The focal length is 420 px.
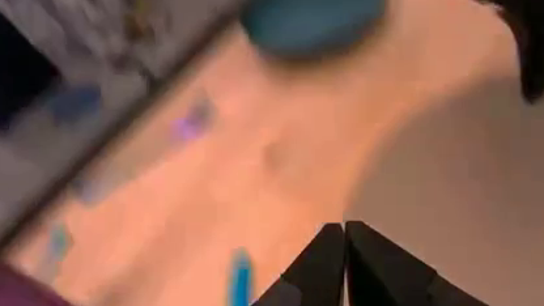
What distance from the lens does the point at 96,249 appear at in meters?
0.48

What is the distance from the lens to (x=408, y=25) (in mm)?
538

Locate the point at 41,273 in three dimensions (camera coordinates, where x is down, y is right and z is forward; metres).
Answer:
(0.137, -0.259, 0.490)

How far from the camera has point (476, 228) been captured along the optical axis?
0.34 m

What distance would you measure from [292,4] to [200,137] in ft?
0.82

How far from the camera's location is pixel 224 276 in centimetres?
40.3

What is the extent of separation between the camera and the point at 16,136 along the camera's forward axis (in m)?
2.35

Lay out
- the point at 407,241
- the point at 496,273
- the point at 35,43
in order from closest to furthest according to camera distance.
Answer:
the point at 496,273
the point at 407,241
the point at 35,43

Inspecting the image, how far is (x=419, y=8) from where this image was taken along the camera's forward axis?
21.71 inches

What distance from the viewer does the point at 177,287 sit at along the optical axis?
0.41 meters

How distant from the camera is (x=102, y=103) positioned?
7.372 feet

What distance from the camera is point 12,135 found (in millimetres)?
2365

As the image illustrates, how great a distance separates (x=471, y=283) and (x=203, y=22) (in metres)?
2.29

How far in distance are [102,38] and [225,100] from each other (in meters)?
2.44

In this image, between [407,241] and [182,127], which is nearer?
[407,241]

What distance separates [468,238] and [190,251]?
0.875ft

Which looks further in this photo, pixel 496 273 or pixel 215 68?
pixel 215 68

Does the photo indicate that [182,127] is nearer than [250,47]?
Yes

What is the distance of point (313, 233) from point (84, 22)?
2.96 meters

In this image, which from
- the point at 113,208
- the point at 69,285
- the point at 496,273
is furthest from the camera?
the point at 113,208

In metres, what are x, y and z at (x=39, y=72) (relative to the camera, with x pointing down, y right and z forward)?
(-0.451, -1.302, 2.496)

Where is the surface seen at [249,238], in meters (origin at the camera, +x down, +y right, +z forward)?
(0.085, -0.022, 0.420)

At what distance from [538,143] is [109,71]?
2.40m
